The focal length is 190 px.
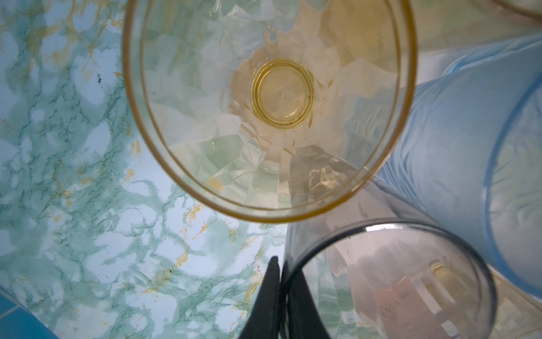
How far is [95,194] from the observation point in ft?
0.74

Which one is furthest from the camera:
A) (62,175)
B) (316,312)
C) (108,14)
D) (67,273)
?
(67,273)

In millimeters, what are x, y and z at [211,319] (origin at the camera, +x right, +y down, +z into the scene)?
(-97, 214, 271)

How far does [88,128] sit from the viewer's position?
20.6cm

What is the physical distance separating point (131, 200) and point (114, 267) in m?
0.10

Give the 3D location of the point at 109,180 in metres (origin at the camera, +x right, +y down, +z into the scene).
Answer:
(-0.200, 0.023, 0.221)

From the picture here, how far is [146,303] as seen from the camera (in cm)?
26.8

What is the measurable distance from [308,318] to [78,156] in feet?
0.94

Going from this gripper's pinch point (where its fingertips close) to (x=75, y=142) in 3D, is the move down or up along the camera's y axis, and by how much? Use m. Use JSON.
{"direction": "up", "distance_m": 0.068}

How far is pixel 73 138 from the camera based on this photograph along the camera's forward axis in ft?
0.69

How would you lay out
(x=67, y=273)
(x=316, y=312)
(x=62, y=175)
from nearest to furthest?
(x=316, y=312)
(x=62, y=175)
(x=67, y=273)

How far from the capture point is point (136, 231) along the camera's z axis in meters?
0.24

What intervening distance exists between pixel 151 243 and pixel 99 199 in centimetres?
7.8

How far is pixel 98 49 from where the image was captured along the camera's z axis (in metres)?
0.18

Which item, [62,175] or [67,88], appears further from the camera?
[62,175]

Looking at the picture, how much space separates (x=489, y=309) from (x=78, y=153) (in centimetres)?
34.7

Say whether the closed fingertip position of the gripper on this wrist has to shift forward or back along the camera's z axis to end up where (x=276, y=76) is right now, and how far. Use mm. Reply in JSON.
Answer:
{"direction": "forward", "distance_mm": 85}

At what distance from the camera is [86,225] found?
0.782 feet

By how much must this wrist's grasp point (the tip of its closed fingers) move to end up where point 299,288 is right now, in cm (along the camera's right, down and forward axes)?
(0.7, -0.5, -2.3)

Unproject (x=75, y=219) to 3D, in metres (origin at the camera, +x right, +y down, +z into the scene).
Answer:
(-0.255, 0.070, 0.237)

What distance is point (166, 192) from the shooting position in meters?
0.22

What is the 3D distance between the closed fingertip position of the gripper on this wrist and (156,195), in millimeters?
196

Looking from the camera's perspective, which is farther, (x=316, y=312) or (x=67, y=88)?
(x=67, y=88)

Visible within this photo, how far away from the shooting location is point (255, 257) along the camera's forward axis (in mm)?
241

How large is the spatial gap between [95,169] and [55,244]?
0.413ft

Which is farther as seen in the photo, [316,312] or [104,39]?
[104,39]

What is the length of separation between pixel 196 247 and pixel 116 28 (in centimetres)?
23.4
